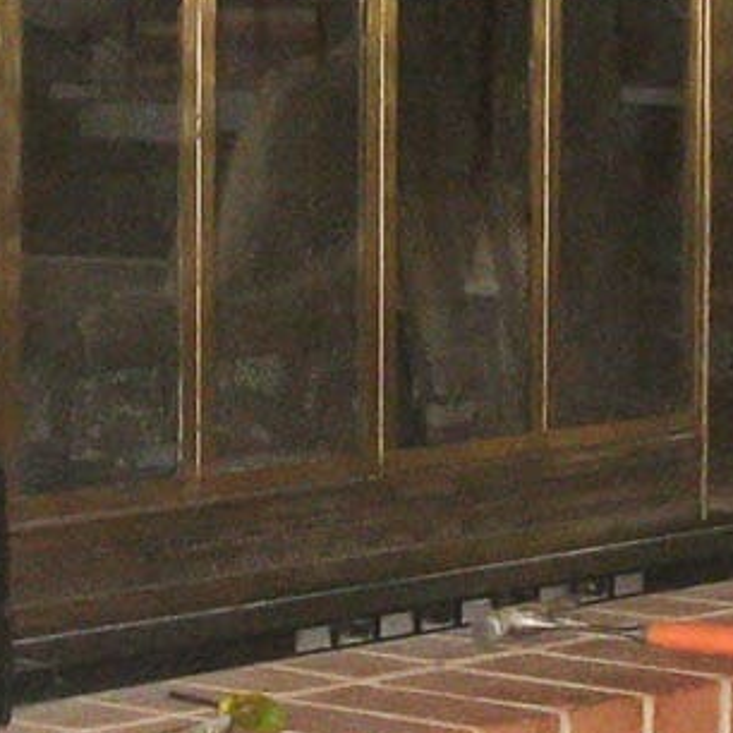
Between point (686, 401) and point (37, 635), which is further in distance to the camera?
point (686, 401)

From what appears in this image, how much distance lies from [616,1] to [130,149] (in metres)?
0.58

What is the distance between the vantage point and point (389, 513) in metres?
3.03

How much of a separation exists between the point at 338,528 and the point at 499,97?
1.32 feet

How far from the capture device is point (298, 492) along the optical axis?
295cm

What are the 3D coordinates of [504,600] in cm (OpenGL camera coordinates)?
(12, -20, -305)

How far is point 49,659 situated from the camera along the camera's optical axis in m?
2.69

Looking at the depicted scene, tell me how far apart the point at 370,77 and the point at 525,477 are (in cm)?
41

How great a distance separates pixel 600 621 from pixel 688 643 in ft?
0.47

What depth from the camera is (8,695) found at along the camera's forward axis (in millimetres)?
2582

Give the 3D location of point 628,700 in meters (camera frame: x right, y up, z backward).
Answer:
(0.20, -0.26, -2.76)

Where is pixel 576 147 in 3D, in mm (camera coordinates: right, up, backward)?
(186, 195, -3146)

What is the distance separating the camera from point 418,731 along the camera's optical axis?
262cm

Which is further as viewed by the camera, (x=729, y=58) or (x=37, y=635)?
(x=729, y=58)

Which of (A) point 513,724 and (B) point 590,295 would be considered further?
(B) point 590,295

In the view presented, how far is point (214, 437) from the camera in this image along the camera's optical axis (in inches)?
114

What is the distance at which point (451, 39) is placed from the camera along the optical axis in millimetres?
3025

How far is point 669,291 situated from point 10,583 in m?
0.82

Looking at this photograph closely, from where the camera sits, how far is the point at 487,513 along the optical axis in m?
3.12

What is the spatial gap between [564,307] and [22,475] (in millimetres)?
607

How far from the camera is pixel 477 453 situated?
3097 millimetres
